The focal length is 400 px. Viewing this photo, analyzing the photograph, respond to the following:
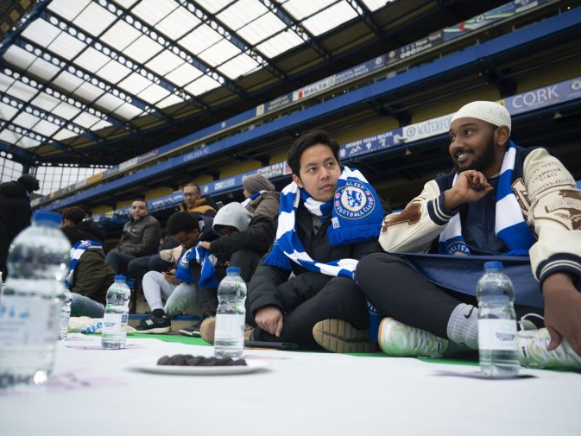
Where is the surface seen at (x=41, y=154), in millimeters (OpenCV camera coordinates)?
(-12294, -3150, 20306)

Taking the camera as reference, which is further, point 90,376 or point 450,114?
point 450,114

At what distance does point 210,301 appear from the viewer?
124 inches

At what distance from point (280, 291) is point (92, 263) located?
253cm

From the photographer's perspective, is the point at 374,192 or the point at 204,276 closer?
the point at 374,192

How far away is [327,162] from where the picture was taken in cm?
198

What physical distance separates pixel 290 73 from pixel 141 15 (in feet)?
15.0

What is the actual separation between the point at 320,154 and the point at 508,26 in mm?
8039

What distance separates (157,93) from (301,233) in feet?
45.3

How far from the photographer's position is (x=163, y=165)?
49.3 ft

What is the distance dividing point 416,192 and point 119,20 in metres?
9.21

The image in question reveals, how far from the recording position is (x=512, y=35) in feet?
24.2

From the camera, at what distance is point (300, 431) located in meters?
0.42

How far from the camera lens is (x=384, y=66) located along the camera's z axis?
9.61 metres

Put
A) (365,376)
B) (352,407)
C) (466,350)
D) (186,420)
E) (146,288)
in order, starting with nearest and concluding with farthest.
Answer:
(186,420) → (352,407) → (365,376) → (466,350) → (146,288)

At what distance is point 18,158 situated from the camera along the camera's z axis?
2040 centimetres

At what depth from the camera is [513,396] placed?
2.13ft

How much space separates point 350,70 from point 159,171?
8.15m

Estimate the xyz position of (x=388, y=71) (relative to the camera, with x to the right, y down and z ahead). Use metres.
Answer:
(2.36, -3.54, 9.68)

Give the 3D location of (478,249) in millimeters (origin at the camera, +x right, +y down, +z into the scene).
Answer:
(681, 116, 1442)

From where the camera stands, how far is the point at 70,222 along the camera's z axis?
4280 mm

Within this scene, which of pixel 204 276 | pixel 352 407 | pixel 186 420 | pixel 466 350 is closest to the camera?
pixel 186 420

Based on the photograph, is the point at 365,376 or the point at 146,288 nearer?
the point at 365,376
